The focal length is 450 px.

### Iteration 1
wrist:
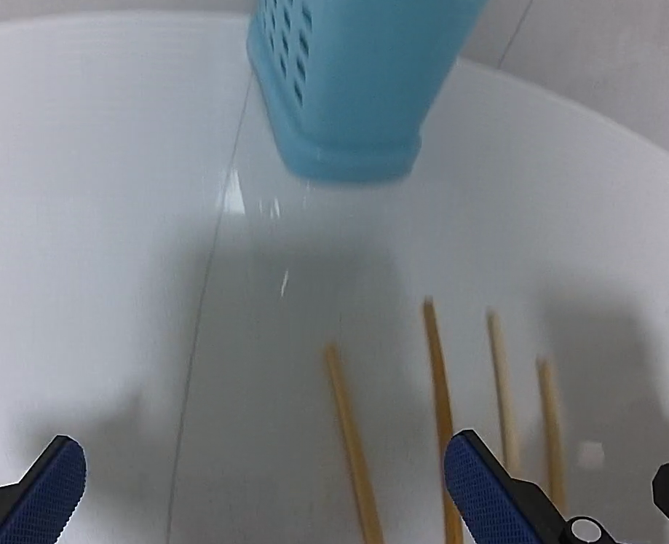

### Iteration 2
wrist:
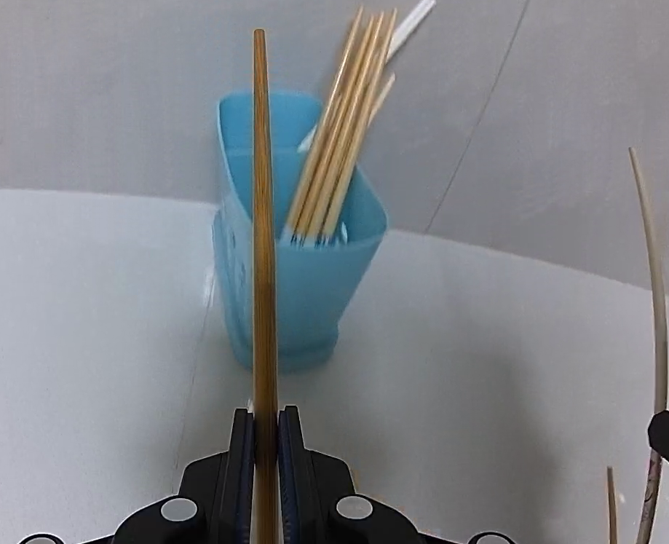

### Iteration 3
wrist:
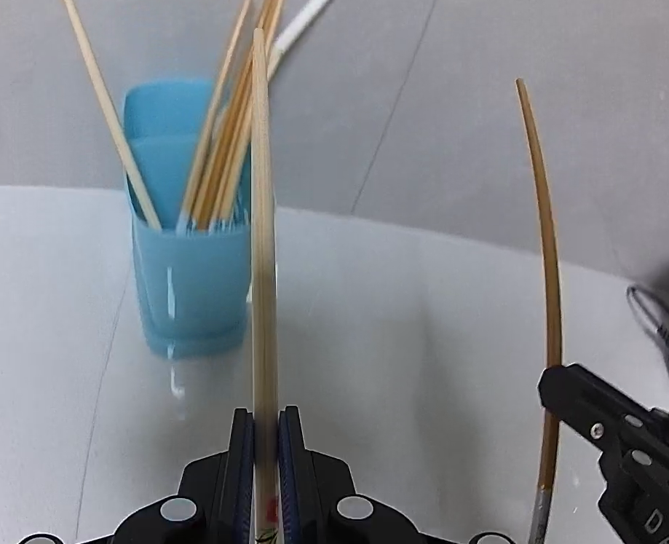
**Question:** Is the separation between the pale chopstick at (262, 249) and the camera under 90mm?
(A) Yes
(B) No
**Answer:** B

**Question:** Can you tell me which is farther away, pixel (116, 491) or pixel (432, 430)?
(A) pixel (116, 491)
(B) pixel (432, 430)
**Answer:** B

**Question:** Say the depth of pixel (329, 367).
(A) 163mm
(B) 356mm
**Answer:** B

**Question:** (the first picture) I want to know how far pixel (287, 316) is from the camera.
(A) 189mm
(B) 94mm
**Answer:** A

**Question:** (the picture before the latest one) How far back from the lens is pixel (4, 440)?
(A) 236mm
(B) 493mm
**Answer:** A

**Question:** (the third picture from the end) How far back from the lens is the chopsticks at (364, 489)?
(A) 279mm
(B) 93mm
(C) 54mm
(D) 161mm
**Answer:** D

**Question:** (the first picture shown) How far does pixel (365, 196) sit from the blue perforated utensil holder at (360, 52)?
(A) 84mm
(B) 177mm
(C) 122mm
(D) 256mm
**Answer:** A

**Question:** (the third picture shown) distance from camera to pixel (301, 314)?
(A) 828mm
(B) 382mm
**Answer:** B

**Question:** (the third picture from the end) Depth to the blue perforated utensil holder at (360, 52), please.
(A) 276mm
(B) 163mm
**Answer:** B

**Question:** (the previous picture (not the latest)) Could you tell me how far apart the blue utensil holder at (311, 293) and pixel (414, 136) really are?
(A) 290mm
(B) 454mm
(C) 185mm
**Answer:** C

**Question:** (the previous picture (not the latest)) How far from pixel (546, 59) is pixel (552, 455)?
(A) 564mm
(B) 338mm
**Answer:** B

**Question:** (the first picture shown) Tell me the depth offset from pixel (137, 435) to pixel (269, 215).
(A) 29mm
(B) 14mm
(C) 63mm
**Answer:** C

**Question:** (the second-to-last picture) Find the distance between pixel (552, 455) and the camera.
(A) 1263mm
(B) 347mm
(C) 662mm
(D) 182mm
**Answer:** B

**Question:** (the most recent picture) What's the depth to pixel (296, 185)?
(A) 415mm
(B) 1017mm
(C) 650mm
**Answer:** A

